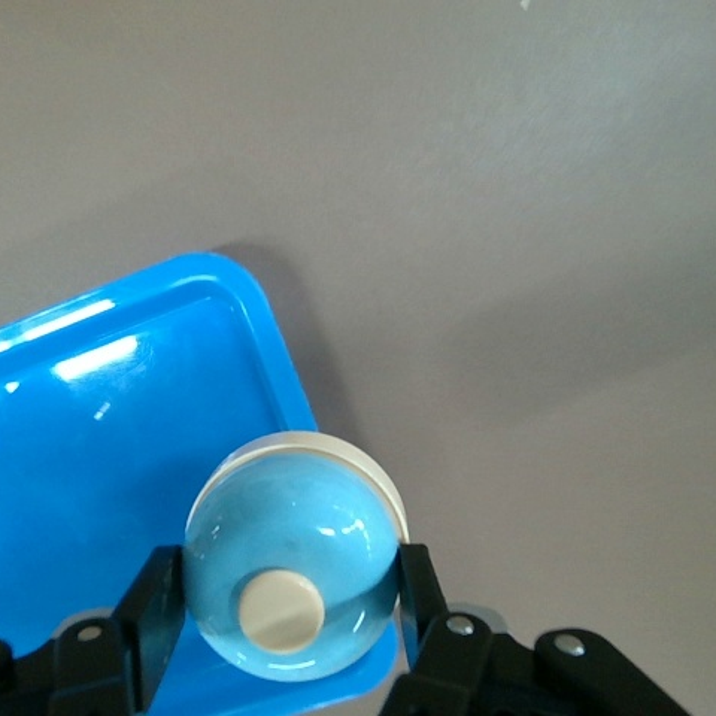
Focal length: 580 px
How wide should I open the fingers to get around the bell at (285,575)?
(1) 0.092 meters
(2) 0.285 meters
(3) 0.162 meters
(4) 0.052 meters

(4) 0.052 meters

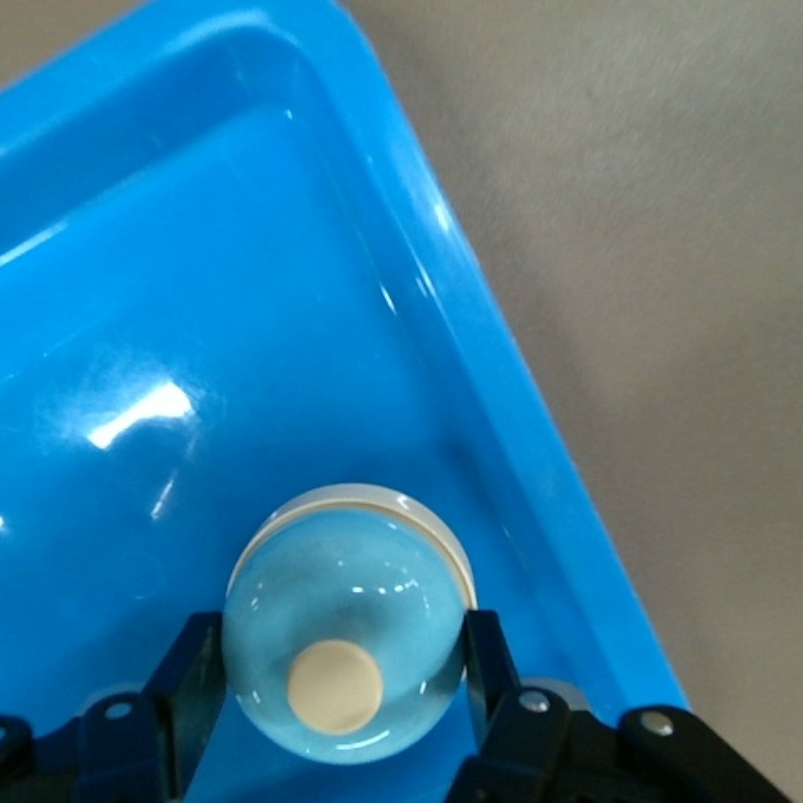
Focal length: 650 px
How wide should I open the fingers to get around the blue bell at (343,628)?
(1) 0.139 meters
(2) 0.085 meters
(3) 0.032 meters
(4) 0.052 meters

(4) 0.052 meters

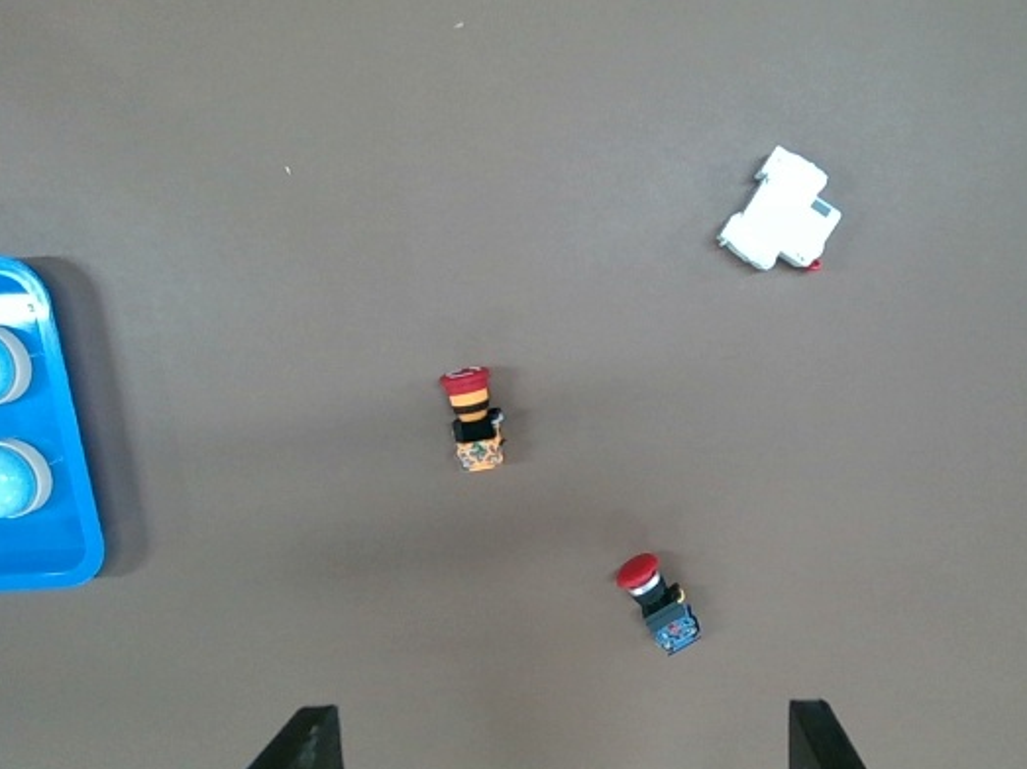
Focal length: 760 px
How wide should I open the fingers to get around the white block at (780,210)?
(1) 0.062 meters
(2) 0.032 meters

(1) 0.062 meters

